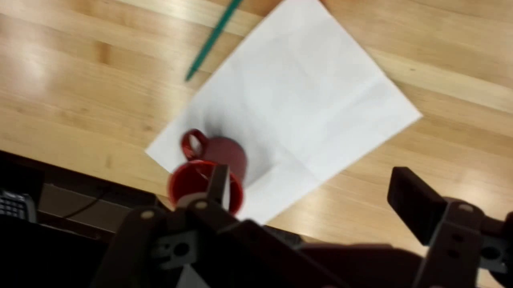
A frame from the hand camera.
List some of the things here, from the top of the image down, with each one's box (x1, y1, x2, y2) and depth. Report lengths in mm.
- white paper sheet: [147, 0, 421, 223]; 370 mm
- green pen: [186, 0, 242, 82]; 345 mm

